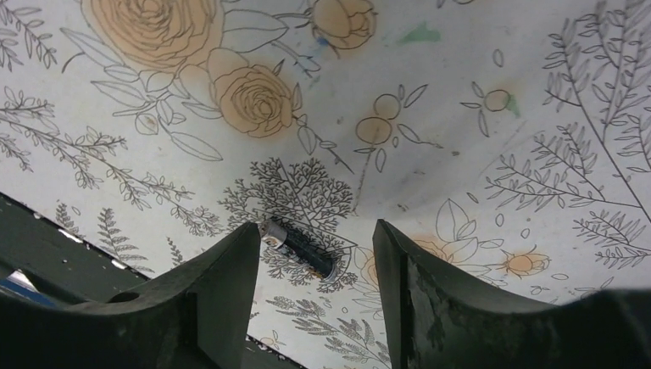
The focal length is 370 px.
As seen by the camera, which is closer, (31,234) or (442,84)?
(442,84)

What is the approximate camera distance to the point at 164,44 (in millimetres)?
113

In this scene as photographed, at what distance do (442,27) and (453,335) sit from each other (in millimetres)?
87

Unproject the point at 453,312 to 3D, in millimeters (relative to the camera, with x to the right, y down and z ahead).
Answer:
(22, 22, 64)

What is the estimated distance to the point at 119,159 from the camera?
141 millimetres

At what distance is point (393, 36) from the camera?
111mm

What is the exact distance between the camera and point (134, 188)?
0.150 meters

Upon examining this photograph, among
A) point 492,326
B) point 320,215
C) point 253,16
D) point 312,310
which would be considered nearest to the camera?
point 492,326

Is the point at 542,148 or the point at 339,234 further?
the point at 339,234

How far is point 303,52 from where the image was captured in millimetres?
115

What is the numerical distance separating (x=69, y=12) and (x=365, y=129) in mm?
100

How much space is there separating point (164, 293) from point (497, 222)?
13.5 cm

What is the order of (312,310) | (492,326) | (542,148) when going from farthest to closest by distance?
(312,310)
(542,148)
(492,326)

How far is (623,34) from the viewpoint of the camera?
11.0 cm

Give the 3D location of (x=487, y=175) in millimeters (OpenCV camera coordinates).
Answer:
(63, -4, 143)

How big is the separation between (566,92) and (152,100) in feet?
0.458

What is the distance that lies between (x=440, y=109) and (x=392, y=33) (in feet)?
0.103

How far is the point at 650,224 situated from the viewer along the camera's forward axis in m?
0.157

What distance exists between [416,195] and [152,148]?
0.105m

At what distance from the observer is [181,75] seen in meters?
0.120

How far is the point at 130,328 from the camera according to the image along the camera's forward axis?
0.050 metres

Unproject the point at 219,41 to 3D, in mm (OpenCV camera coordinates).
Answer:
(-33, -44, 113)

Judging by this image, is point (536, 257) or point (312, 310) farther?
point (312, 310)
